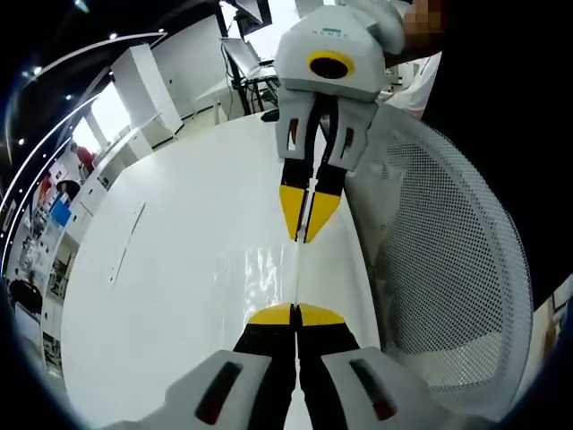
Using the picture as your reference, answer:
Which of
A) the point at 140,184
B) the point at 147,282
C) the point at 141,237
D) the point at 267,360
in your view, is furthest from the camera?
the point at 140,184

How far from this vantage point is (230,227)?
348 mm

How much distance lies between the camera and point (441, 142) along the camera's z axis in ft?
0.555

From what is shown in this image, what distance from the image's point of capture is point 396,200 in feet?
0.864

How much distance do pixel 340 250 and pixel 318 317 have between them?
192 millimetres

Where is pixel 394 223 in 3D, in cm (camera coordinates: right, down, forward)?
(15.5, 1.0, 26.2)

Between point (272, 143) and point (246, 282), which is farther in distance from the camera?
point (272, 143)

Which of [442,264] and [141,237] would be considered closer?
[442,264]

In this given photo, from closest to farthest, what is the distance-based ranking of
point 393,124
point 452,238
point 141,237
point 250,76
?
1. point 452,238
2. point 393,124
3. point 141,237
4. point 250,76

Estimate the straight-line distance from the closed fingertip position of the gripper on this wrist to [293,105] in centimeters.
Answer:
14.6

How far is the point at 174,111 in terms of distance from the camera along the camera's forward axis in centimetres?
278.4

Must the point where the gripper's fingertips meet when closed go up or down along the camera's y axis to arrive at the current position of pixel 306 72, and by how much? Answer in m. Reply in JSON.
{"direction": "up", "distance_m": 0.146}

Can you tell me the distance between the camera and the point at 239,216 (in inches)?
14.26

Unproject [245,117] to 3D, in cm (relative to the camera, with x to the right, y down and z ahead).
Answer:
(-19.6, -41.5, 71.0)

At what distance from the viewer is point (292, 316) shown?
10.2cm

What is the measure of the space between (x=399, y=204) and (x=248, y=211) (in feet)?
0.884

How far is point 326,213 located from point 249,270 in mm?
178

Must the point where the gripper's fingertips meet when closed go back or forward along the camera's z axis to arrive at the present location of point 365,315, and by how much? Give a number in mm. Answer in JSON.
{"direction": "forward", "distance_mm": 87}

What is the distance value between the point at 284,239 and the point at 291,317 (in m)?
0.212

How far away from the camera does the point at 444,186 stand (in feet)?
0.579

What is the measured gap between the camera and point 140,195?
0.534 m

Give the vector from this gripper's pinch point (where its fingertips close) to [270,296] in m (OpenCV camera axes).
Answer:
(-0.028, 0.063, 0.131)

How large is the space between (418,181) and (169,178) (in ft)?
2.203

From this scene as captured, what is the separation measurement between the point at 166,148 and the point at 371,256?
977mm

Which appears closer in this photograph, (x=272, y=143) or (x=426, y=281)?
(x=426, y=281)

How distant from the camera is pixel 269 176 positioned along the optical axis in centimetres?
42.0

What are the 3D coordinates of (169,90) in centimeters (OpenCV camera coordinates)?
(-265.8, -274.0, 280.2)
